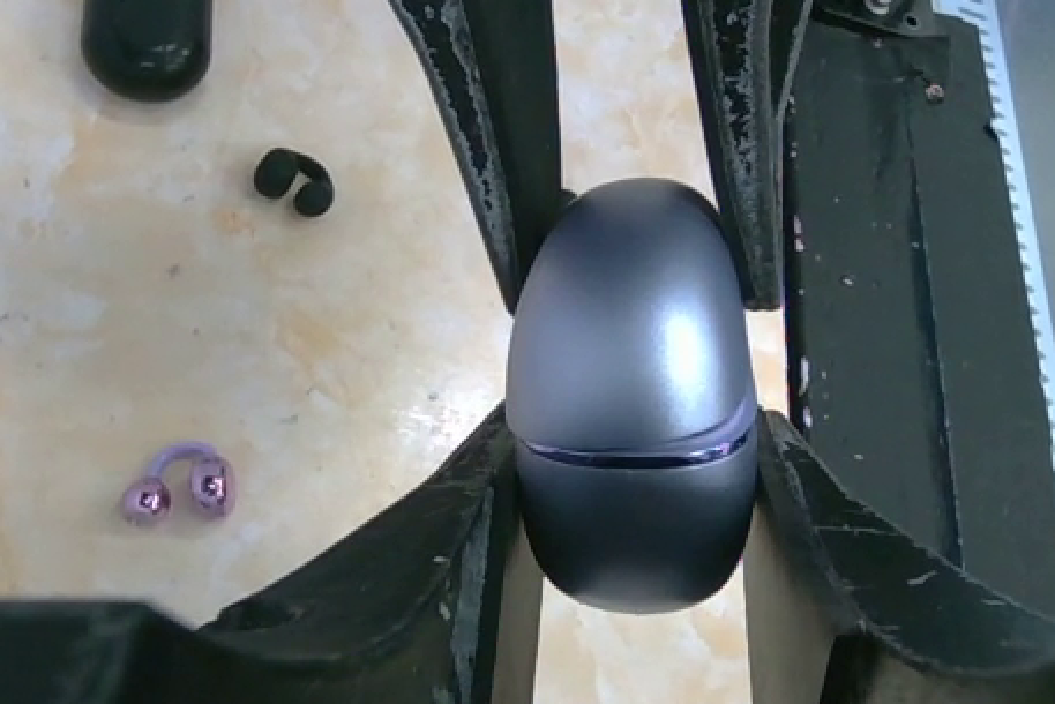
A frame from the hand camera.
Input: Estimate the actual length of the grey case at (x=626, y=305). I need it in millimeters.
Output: around 51 mm
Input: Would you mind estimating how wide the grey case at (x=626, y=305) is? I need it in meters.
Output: around 0.028 m
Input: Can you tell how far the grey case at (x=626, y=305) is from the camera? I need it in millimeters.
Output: around 111 mm
